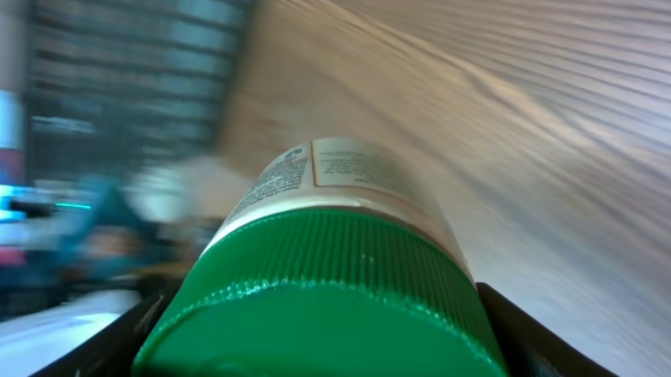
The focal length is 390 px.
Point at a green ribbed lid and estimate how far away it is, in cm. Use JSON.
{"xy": [323, 294], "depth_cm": 5.7}
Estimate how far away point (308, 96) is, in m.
0.462
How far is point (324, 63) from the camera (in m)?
0.439
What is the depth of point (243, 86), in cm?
58.2
